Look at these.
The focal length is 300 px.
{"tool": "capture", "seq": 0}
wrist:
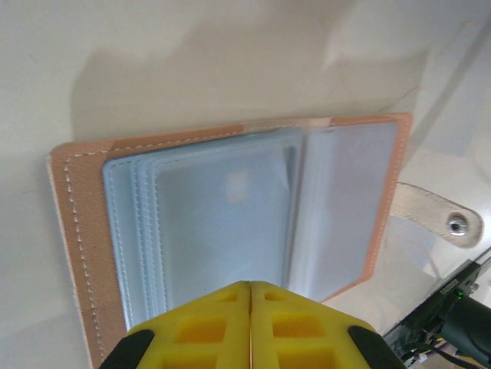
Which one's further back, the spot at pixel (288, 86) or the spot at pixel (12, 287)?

the spot at pixel (288, 86)

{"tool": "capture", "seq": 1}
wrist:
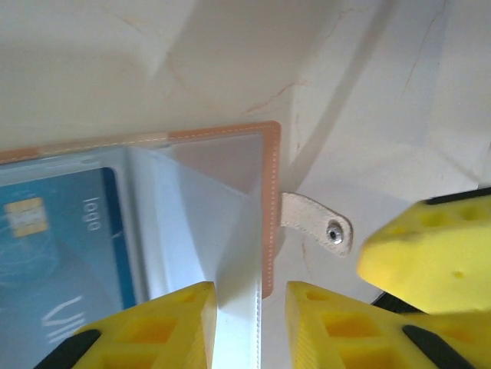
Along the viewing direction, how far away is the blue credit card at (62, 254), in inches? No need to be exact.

about 4 inches

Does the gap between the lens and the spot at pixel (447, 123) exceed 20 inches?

no

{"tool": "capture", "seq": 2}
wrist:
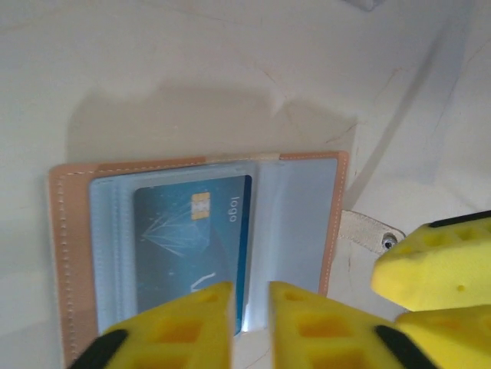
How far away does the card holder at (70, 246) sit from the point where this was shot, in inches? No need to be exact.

about 4 inches

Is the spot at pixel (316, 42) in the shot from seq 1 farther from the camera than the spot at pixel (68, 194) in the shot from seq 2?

yes

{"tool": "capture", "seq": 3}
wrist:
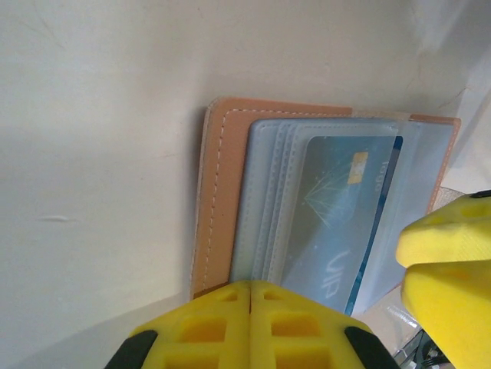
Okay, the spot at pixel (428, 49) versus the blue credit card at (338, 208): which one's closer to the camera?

the blue credit card at (338, 208)

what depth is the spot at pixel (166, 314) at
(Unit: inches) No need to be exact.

about 3 inches

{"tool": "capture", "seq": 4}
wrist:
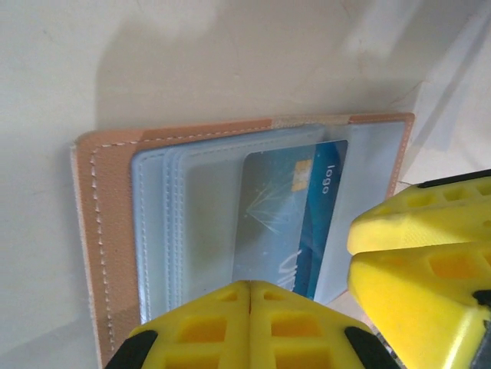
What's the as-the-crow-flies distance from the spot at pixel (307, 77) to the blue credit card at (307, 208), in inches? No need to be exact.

about 2 inches

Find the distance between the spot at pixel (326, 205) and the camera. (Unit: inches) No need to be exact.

about 5 inches

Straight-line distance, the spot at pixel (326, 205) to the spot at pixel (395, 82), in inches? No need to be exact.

about 3 inches

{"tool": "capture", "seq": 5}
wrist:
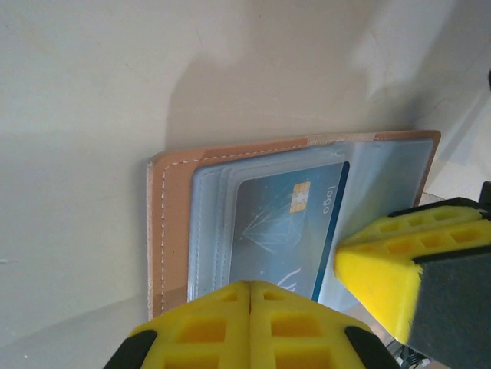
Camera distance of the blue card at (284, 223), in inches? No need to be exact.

about 4 inches

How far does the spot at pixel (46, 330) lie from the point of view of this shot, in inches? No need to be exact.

about 3 inches

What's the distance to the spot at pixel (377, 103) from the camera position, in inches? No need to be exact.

about 5 inches

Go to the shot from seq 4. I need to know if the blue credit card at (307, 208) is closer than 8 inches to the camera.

yes

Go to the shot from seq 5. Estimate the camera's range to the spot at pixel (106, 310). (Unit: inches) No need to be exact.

about 3 inches

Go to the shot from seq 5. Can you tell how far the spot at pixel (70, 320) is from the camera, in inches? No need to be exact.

about 3 inches

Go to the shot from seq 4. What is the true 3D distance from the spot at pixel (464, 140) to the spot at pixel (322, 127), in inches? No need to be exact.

about 8 inches

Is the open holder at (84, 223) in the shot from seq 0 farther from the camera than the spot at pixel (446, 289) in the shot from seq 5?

no

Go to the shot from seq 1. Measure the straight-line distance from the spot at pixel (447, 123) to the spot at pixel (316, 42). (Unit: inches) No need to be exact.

about 9 inches

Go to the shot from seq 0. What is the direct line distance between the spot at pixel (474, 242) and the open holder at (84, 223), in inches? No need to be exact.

about 7 inches

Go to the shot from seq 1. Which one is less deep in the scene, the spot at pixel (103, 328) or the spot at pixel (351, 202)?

the spot at pixel (103, 328)

